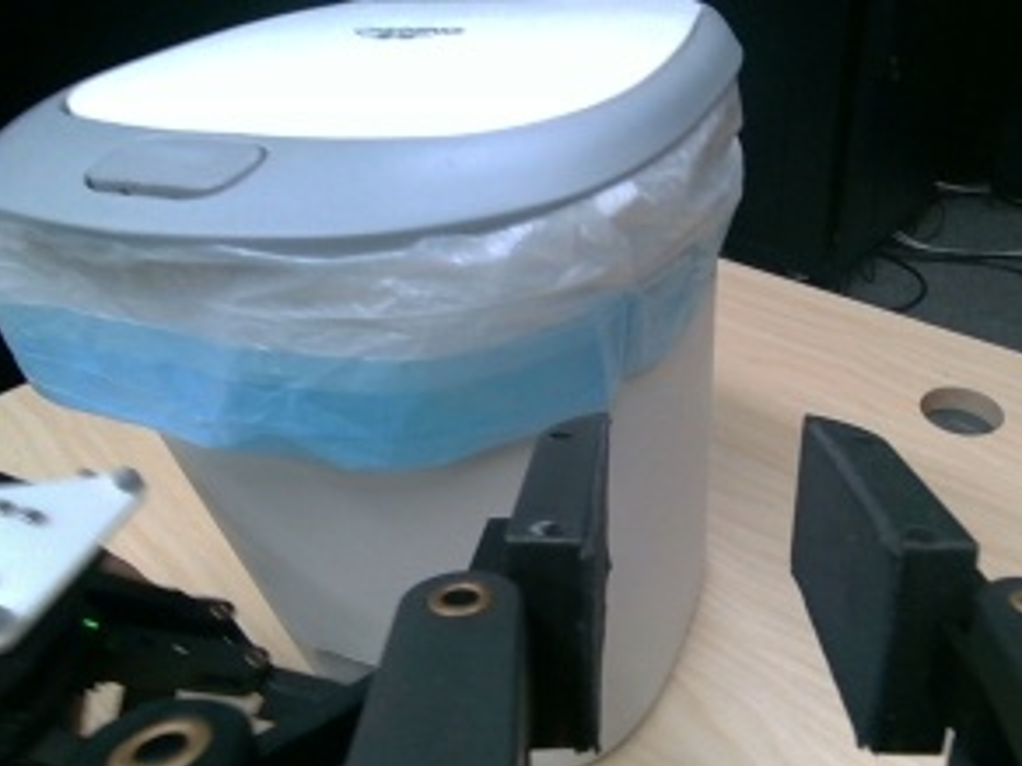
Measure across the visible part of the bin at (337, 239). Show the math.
Actual span ~ 18.7 cm
Edges: (26, 376), (708, 376)
Apparent span = 708 - 26 = 682 px
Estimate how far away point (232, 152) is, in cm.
16.5
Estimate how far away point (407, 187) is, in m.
0.15
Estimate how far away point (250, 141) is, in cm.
16.8
